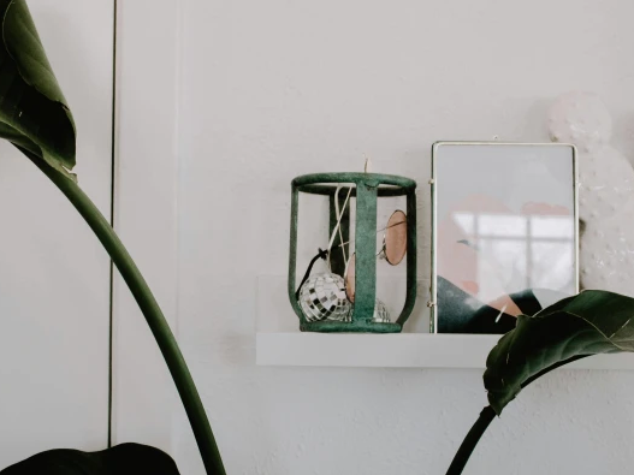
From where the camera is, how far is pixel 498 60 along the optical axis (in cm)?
103

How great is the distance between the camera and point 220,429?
1018 millimetres

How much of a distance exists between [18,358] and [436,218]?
552 millimetres

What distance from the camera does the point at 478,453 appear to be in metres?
1.02

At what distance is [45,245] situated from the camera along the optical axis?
1006mm

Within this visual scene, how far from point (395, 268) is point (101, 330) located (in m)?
0.38

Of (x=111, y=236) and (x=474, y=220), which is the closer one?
(x=111, y=236)

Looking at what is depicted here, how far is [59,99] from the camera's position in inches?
29.4

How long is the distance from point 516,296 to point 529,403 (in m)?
0.18

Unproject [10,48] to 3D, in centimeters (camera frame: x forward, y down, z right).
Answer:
(78, -19, -30)

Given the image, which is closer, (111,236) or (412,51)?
(111,236)

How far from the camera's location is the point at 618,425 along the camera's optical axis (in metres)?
1.02

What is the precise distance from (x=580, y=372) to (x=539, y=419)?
0.08m

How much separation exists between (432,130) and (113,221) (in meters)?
0.43

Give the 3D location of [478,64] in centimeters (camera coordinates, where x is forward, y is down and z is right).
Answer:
(103, -23, 21)

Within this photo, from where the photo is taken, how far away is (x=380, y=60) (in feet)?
3.37

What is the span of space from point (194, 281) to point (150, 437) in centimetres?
20

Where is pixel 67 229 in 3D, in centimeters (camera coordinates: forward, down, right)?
(101, -1, -32)

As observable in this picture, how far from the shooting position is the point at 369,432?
102cm

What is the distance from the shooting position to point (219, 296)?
1019mm

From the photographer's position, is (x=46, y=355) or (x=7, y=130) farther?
(x=46, y=355)
